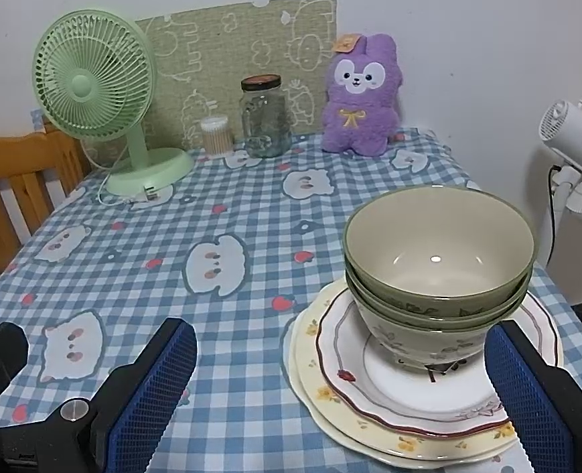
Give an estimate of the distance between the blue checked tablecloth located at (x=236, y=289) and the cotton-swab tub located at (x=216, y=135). About 39 centimeters
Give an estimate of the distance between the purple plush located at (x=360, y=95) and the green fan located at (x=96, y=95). About 43 centimeters
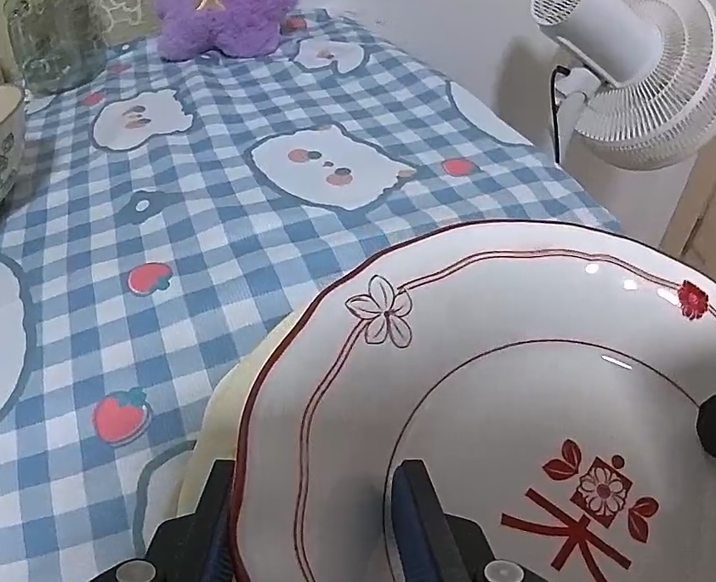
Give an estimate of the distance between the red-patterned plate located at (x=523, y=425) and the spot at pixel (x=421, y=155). About 22 centimeters
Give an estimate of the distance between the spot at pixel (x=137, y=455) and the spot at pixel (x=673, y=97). About 64 centimeters
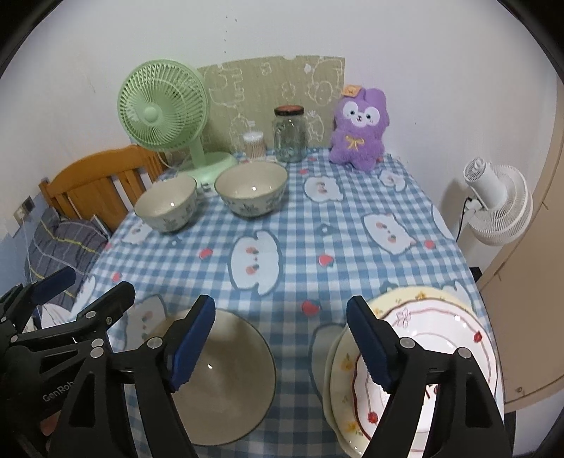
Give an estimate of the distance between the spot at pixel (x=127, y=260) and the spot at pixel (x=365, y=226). About 43 centimeters
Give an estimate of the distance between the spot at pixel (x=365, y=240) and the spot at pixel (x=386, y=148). About 40 centimeters
